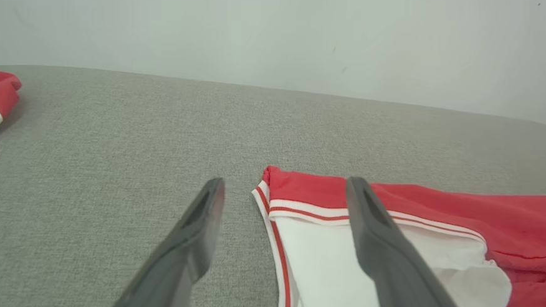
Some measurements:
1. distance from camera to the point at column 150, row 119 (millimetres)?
About 325 mm.
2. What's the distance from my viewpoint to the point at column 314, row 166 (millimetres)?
Roughly 293 mm.
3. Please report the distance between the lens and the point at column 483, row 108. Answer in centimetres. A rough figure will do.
Somewhere near 74 cm.
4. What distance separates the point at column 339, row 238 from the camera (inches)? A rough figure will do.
Roughly 8 in.
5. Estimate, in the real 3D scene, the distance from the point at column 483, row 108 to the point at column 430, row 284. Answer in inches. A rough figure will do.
roughly 33 in
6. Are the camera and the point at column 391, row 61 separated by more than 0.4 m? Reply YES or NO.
YES
